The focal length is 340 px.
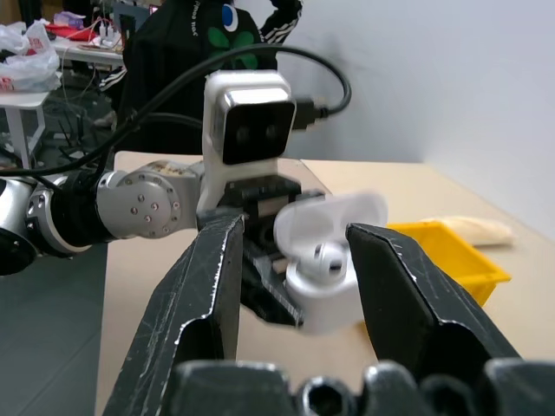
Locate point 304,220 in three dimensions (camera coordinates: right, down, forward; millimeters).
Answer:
(12, 5, 128)

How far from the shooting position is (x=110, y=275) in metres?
0.372

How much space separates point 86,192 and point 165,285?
0.237 m

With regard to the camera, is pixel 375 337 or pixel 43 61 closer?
pixel 375 337

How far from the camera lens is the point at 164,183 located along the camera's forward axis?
0.254m

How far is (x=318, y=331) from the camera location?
5.26 inches

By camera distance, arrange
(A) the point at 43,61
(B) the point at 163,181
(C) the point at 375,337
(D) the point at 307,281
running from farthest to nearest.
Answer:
(A) the point at 43,61 → (B) the point at 163,181 → (D) the point at 307,281 → (C) the point at 375,337

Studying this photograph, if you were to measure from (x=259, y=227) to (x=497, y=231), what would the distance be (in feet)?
1.748

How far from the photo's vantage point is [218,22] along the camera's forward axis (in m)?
0.896

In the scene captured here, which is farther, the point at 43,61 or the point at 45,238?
the point at 43,61

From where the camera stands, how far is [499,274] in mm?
375

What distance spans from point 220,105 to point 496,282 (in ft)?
1.161

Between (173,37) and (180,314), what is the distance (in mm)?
943

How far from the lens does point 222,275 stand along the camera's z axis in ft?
0.217

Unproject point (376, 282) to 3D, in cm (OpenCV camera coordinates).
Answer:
(2.4, 1.8, 8.1)

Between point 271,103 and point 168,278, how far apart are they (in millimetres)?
133

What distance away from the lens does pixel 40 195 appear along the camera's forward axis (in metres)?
0.269

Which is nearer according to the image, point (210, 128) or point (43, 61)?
point (210, 128)

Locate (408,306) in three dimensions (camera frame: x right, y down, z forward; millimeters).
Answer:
(26, 19, 66)

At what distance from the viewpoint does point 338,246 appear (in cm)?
12.8

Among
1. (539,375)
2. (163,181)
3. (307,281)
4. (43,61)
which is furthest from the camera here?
(43,61)

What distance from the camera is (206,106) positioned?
0.188 m
